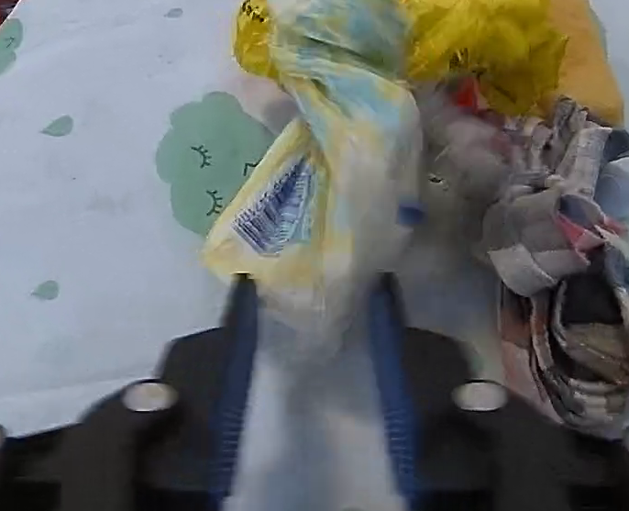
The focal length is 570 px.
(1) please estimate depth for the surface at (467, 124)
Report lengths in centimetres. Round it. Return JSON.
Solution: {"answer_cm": 14}
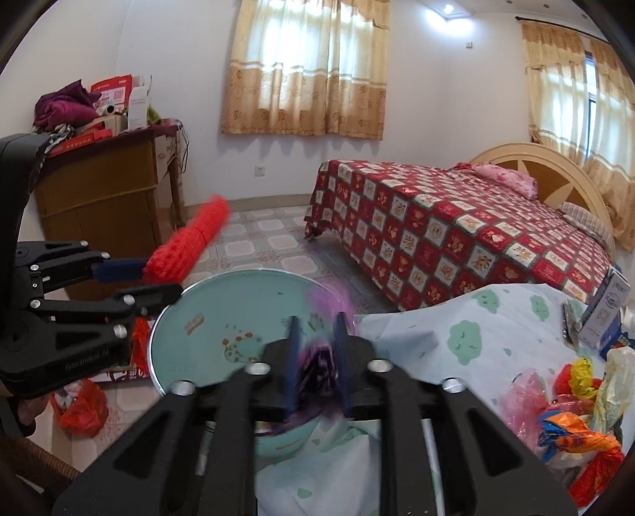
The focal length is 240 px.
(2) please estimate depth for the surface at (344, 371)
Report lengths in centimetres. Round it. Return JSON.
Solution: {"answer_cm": 8}
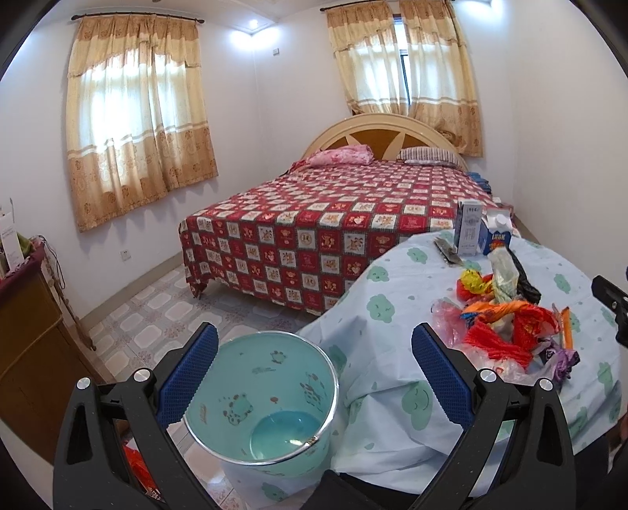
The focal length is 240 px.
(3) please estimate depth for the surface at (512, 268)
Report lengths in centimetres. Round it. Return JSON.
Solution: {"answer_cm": 27}
